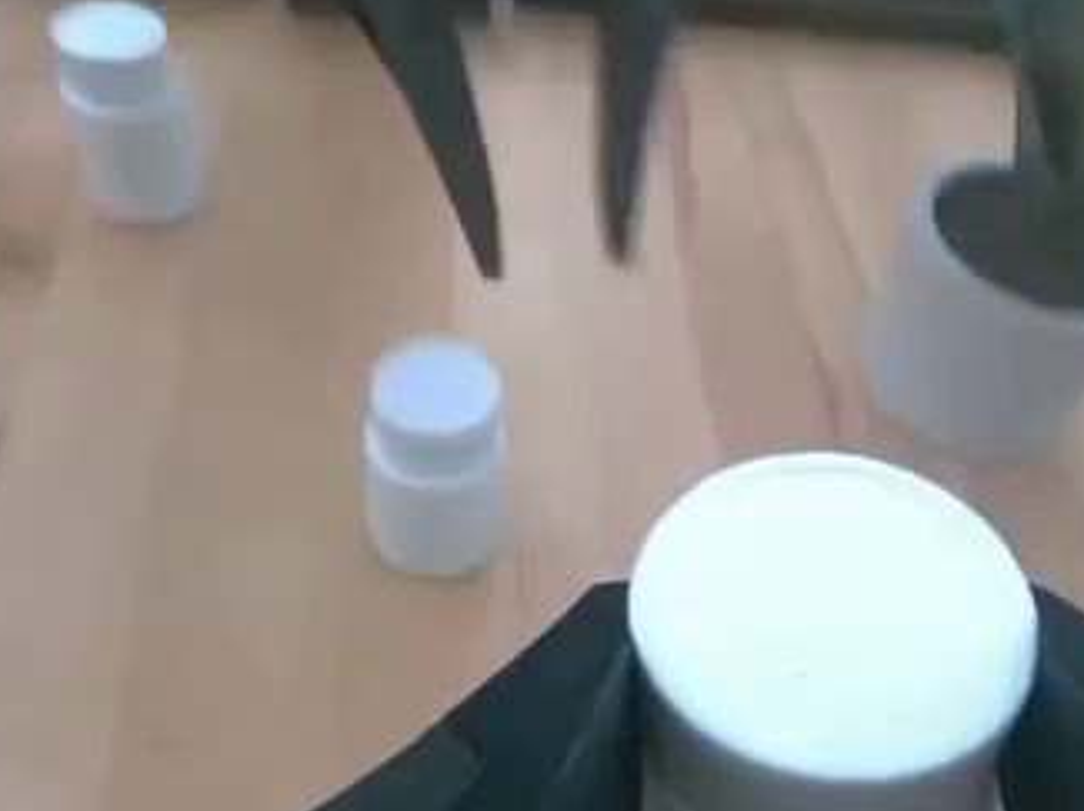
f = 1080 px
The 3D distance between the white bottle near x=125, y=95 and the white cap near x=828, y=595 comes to 36.6 cm.
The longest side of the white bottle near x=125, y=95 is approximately 7.7 cm.
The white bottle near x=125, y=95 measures 4.0 cm across.
